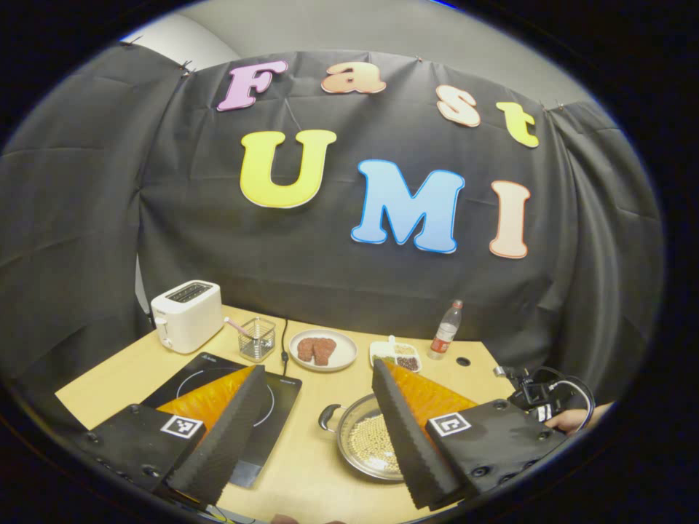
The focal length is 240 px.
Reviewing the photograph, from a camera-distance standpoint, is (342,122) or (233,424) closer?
(233,424)

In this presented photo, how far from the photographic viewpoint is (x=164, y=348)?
1.546 ft

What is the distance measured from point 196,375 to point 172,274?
687mm

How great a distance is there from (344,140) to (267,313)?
78.9 centimetres

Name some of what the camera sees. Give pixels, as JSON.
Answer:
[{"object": "table", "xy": [314, 466]}]

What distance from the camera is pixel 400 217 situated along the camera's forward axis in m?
0.729

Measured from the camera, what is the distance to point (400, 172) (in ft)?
2.336

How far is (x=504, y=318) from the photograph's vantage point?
789mm

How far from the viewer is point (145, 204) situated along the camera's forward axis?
749 millimetres

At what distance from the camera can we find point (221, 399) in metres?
0.087

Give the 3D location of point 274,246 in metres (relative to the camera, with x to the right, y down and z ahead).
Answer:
(-0.261, -0.063, 0.775)

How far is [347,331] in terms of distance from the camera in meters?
0.834

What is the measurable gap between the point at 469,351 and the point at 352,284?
1.817 feet

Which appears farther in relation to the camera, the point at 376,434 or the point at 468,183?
the point at 468,183

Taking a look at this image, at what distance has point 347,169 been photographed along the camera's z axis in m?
0.726

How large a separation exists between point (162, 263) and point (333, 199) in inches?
32.96

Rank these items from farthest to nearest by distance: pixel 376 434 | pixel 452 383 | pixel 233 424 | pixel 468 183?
pixel 468 183 → pixel 452 383 → pixel 376 434 → pixel 233 424

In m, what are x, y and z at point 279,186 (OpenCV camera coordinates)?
(-0.231, -0.295, 0.730)
